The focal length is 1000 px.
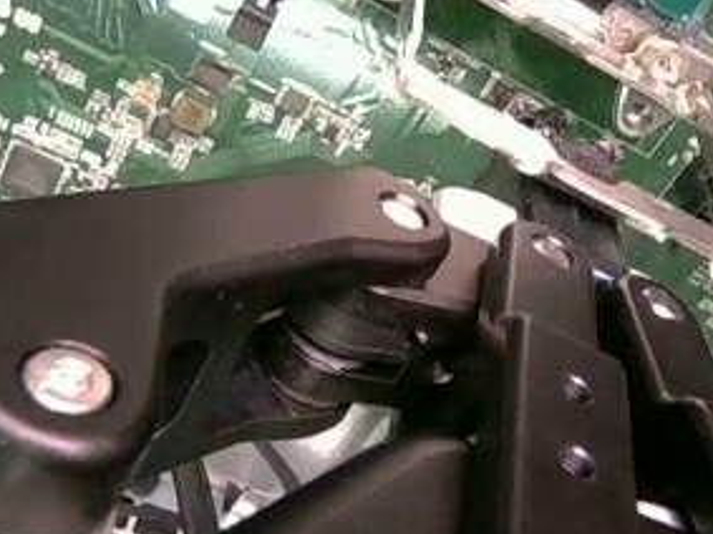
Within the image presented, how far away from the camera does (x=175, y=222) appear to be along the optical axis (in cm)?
9.7

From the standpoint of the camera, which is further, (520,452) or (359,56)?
(359,56)

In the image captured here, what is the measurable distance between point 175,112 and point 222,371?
106mm

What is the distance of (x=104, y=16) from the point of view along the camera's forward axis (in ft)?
0.632

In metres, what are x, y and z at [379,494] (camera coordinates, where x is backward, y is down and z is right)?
(-0.082, 0.018, 0.002)

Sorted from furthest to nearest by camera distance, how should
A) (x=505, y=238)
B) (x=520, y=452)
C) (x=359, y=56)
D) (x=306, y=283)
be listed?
1. (x=359, y=56)
2. (x=505, y=238)
3. (x=306, y=283)
4. (x=520, y=452)

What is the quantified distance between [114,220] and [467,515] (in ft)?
0.135

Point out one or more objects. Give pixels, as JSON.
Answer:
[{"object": "thin wire locking lever", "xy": [638, 197]}]

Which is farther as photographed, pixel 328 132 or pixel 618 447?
pixel 328 132

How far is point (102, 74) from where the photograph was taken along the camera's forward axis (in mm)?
199

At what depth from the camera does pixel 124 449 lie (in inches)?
2.89

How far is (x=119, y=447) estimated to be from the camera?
73mm

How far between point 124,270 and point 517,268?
0.049 meters

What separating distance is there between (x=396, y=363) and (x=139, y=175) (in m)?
0.111

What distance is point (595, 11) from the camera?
17.9cm

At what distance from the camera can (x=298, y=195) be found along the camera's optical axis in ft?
0.365

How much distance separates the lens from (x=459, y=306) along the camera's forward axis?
11.7 centimetres

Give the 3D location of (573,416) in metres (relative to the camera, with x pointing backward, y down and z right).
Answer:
(-0.091, 0.014, 0.020)
